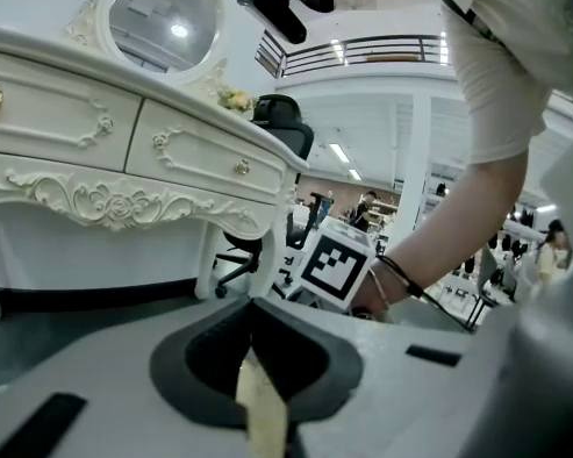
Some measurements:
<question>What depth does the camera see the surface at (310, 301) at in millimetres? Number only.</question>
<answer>186</answer>
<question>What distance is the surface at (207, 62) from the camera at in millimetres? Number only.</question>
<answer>479</answer>
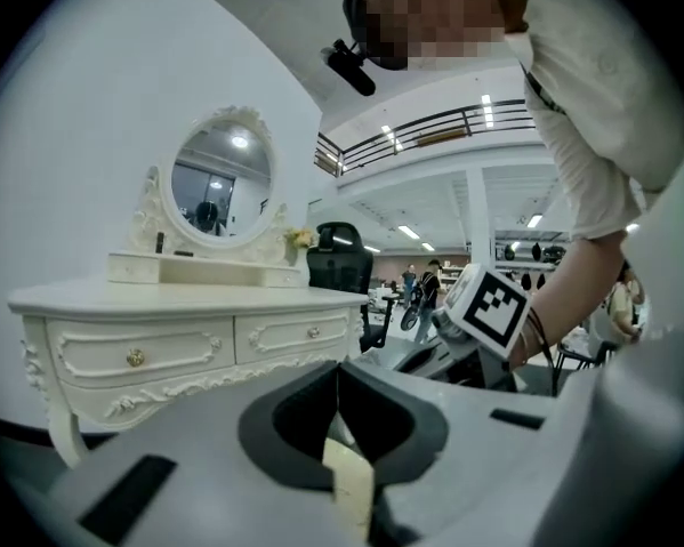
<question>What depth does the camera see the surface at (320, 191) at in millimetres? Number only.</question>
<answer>3168</answer>
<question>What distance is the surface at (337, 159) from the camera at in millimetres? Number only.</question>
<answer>3437</answer>
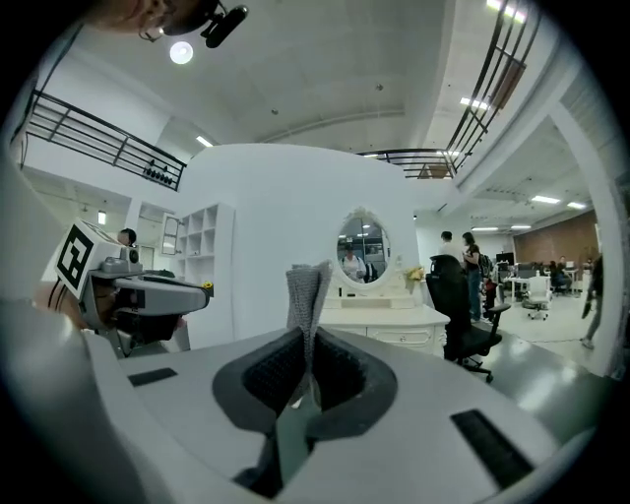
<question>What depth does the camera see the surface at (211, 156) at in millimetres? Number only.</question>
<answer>2169</answer>
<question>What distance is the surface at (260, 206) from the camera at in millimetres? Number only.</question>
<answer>1643</answer>
